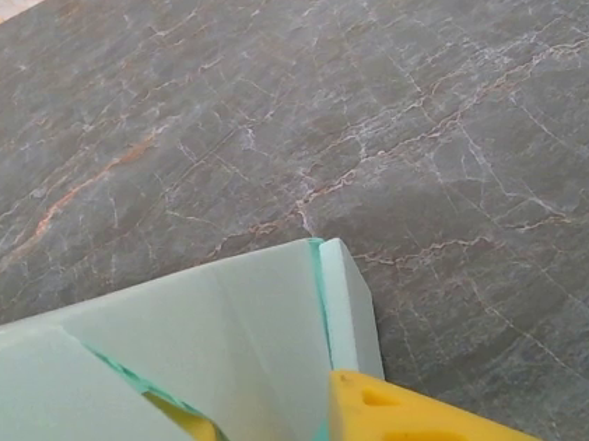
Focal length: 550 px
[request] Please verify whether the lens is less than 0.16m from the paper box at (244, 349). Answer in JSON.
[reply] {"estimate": true}
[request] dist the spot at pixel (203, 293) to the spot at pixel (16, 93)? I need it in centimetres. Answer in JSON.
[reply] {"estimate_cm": 37.6}
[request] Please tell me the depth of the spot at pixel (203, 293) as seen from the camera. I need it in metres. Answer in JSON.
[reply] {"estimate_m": 0.098}
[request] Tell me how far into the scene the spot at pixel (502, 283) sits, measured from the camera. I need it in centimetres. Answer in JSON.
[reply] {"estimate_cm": 17.3}
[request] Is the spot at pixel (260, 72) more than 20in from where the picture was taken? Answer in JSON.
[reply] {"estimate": false}
